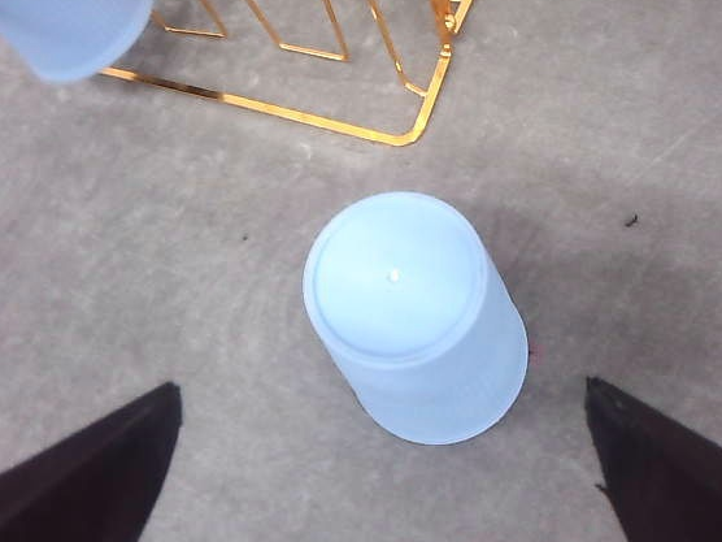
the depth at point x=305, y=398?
Around 280 mm
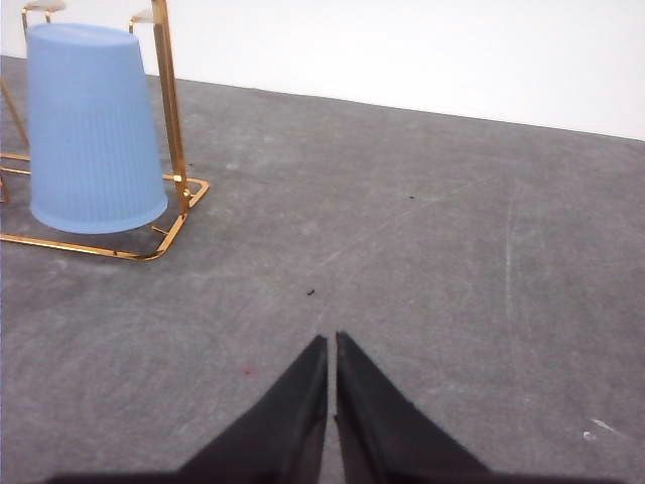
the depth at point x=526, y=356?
Around 284 mm
